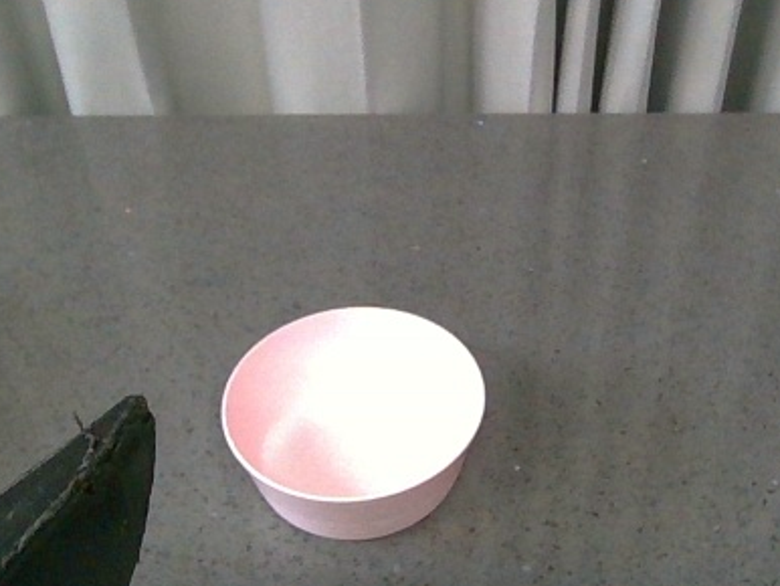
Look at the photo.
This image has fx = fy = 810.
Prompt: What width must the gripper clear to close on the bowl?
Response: 11.8 centimeters.

